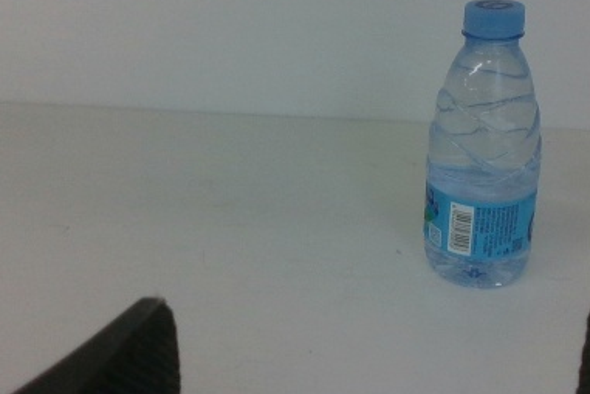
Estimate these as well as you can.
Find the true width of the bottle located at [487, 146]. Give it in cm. Just about 6.3 cm.
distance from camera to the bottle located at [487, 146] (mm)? I'd estimate 380 mm.
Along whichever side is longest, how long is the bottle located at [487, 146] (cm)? I'd put the bottle located at [487, 146] at 16.3 cm.
